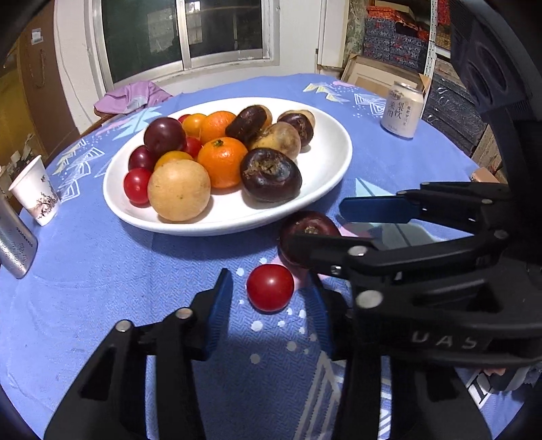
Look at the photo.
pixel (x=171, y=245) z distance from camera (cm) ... 14.9
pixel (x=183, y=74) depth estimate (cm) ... 95.8
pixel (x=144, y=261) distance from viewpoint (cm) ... 13.9
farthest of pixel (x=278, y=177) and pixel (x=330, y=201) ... pixel (x=330, y=201)
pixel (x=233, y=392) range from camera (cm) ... 8.6
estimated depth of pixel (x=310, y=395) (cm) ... 8.4
